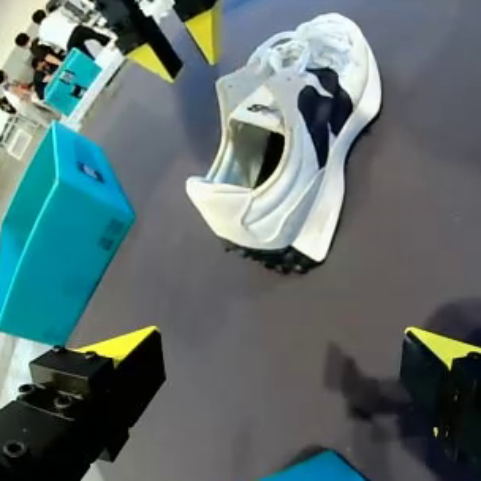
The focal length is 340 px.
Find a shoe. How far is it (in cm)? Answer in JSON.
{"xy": [302, 100], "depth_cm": 26.0}
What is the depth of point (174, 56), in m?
0.20
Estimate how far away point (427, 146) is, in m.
0.27
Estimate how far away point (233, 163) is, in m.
0.28
